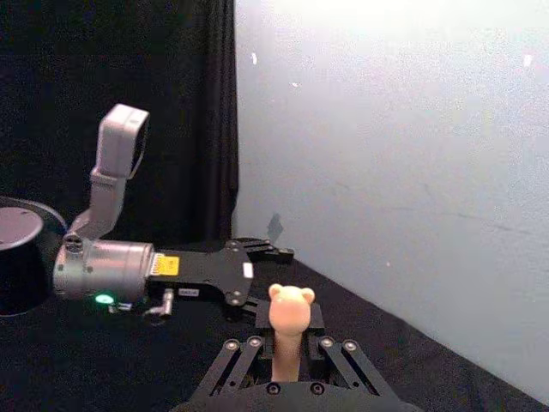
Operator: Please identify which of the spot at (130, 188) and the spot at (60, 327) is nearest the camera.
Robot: the spot at (60, 327)
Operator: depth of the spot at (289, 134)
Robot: 73.6 centimetres
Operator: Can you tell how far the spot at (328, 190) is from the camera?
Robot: 64.1 centimetres
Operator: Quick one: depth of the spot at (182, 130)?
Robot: 91.1 centimetres
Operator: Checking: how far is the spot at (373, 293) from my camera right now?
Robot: 56.0 centimetres
